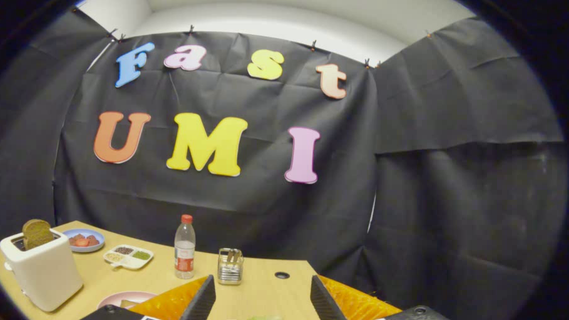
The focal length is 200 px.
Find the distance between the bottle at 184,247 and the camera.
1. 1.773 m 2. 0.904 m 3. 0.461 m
3
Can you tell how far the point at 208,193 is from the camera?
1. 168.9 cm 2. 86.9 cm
2
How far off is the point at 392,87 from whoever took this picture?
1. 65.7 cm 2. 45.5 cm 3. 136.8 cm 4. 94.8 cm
4
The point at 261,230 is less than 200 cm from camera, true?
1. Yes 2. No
1
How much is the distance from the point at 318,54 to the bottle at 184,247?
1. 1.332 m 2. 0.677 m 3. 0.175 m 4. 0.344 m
1
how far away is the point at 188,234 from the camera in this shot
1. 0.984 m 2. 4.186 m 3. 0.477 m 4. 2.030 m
3
